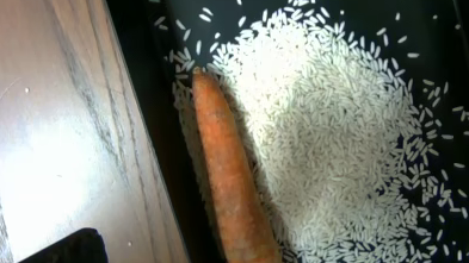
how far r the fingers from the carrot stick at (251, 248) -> It measures 99 mm.
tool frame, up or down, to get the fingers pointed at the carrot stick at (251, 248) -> You'd move down.
